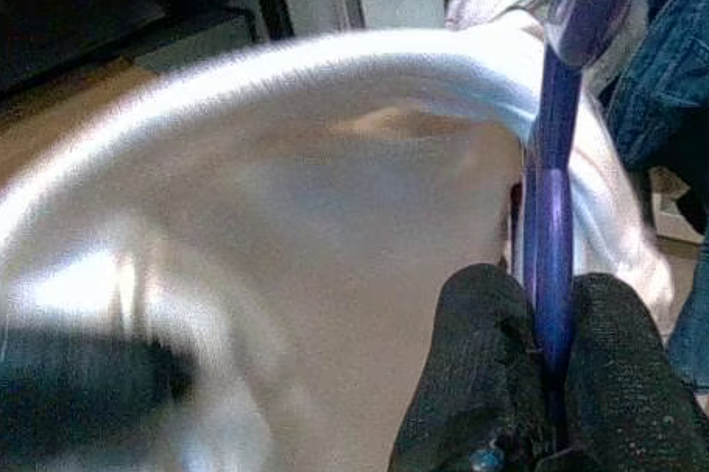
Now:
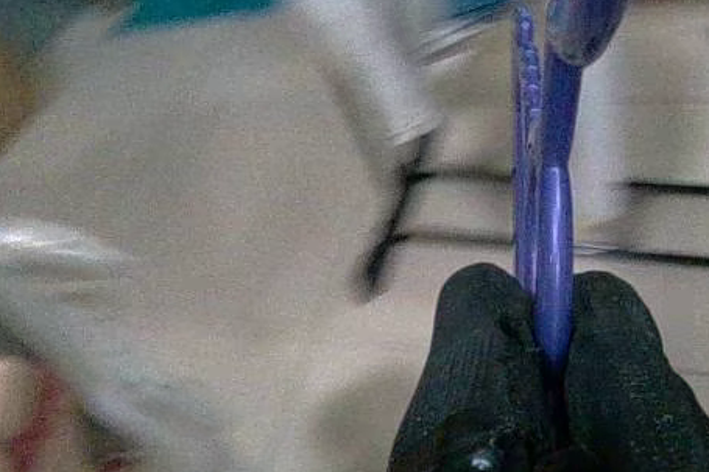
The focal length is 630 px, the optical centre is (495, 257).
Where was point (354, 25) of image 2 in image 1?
hidden
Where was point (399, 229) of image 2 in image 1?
out of view
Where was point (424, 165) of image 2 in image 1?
hidden
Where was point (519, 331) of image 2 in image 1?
on the gripper
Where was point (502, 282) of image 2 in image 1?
on the gripper
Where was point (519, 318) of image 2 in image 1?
on the gripper
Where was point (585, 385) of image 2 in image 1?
on the gripper
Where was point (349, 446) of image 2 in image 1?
out of view
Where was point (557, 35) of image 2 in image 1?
on the gripper
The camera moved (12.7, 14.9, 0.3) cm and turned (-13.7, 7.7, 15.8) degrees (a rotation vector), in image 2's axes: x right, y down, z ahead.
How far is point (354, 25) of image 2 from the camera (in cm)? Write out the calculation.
Match in image 1: hidden, so can't triangulate
Depth by eye: about 58.8 cm
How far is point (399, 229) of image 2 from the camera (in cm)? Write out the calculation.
Match in image 1: out of view, so can't triangulate
Depth by eye: about 99.1 cm
